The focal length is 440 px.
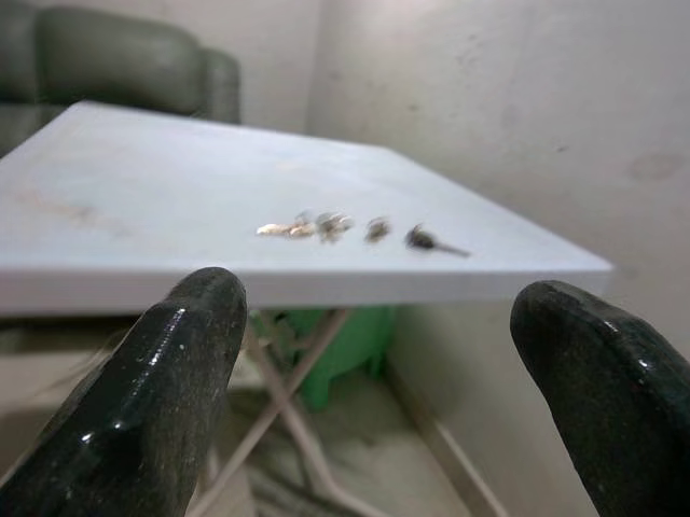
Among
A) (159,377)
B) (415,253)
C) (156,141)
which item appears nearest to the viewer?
(159,377)

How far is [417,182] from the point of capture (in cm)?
87.9

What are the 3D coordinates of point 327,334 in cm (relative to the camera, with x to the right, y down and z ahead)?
(-4.1, 13.6, 76.1)

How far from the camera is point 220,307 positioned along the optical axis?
8.5 centimetres

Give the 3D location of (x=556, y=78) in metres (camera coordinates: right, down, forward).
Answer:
(0.407, -0.353, 0.864)

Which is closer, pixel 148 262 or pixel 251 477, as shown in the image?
pixel 148 262

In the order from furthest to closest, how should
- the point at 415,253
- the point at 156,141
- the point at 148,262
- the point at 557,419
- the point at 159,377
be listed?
the point at 156,141
the point at 415,253
the point at 148,262
the point at 557,419
the point at 159,377

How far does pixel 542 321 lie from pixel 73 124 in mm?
908

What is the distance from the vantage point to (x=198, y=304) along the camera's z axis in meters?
0.079

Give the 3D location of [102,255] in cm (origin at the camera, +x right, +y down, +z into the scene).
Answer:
(-21.7, 0.0, 38.0)

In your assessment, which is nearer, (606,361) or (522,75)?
(606,361)

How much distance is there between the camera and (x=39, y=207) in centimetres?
43.9

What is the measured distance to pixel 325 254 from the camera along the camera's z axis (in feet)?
1.564

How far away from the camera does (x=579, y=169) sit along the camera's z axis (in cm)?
83.3

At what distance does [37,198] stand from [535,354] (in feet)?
1.719

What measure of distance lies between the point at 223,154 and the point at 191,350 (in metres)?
0.769

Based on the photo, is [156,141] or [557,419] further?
[156,141]

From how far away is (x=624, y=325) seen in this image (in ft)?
0.240

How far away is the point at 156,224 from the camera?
0.459m

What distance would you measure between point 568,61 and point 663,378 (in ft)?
3.129

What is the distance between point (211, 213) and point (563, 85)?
728 millimetres

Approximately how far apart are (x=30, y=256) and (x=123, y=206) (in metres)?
0.142

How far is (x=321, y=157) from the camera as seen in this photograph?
2.965 ft
